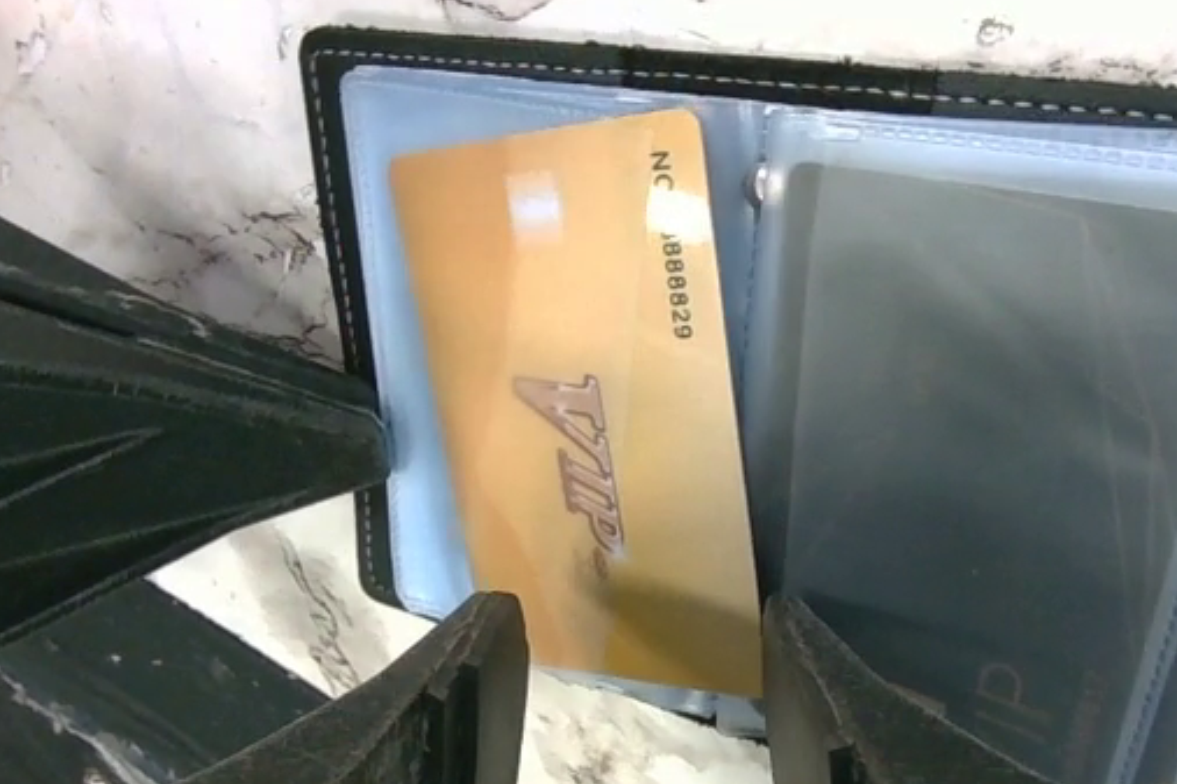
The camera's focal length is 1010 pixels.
Determine the length of the gold card. Use metres. Return JSON.
=> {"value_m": 0.084}
What distance is the gold card from the camera at? Use metres. Return JSON.
=> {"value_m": 0.143}
